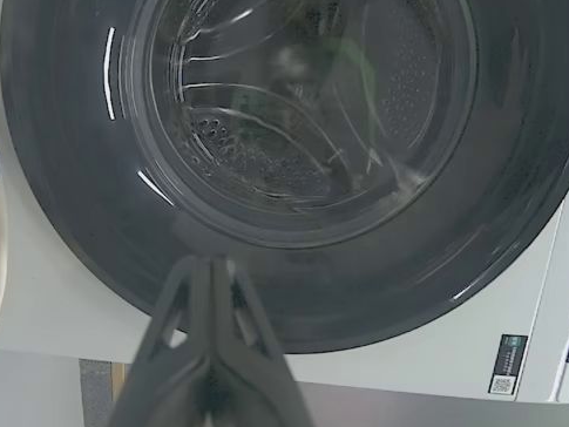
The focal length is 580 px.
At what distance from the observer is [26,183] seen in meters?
0.524

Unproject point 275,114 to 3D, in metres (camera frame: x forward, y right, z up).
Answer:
(0.532, -0.009, 0.091)

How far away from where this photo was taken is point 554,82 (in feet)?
1.518

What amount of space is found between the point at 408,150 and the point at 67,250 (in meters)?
0.335

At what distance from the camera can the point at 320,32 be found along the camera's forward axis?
0.508m

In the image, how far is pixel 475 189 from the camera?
19.72 inches

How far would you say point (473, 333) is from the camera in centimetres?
54.7

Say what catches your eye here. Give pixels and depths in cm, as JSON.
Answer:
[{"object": "door", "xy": [300, 58], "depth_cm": 51.7}]

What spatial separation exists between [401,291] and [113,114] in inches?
11.88

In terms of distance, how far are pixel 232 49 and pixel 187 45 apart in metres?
0.042

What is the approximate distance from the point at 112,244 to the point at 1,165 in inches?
5.24

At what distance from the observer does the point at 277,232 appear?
21.05 inches

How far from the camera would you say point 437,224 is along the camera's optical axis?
511mm

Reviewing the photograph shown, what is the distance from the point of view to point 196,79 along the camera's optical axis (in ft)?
1.723

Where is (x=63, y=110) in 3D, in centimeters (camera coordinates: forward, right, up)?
(47.1, -18.8, 8.7)
